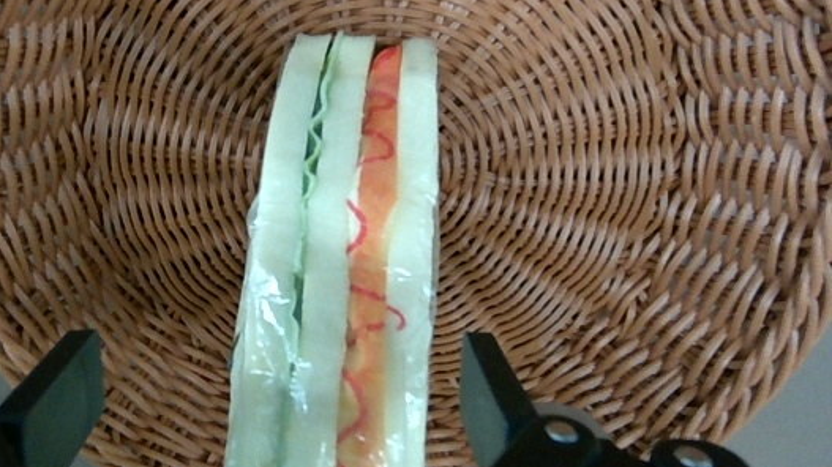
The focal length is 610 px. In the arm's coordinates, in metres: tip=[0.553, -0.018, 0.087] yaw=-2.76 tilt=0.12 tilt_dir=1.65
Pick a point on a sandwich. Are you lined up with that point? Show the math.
Sandwich: pixel (343, 311)
Going straight down, the gripper lands at: (285, 341)
Offset right in the picture: about 0.015 m
Offset up in the picture: about 0.011 m
Picture right, in the arm's axes = (cos(yaw), sin(yaw)) = (cos(-2.76), sin(-2.76)) = (-0.928, -0.372)
Picture up, in the arm's axes = (-sin(yaw), cos(yaw)) = (0.372, -0.928)
Move = offset right * picture right + offset up * picture up = 0.015 * (-0.928, -0.372) + 0.011 * (0.372, -0.928) = (-0.010, -0.016) m
Goal = tip + move = (0.553, -0.018) + (-0.010, -0.016) = (0.543, -0.034) m
Length of the move = sqrt((-0.010)^2 + (-0.016)^2) = 0.019 m
Lined up (within 0.02 m)? 0.019 < 0.02, so yes
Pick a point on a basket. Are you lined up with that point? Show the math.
Basket: pixel (106, 74)
Going straight down, the gripper lands at: (285, 341)
Offset right in the picture: about -0.071 m
Offset up in the picture: about 0.059 m
Picture right, in the arm's axes = (cos(yaw), sin(yaw)) = (cos(-2.76), sin(-2.76)) = (-0.928, -0.372)
Picture up, in the arm's axes = (-sin(yaw), cos(yaw)) = (0.372, -0.928)
Move = offset right * picture right + offset up * picture up = -0.071 * (-0.928, -0.372) + 0.059 * (0.372, -0.928) = (0.088, -0.028) m
Goal = tip + move = (0.553, -0.018) + (0.088, -0.028) = (0.641, -0.046) m
Length of the move = sqrt(0.088^2 + (-0.028)^2) = 0.092 m
Lined up (within 0.02 m)? 0.092 >= 0.02, so no
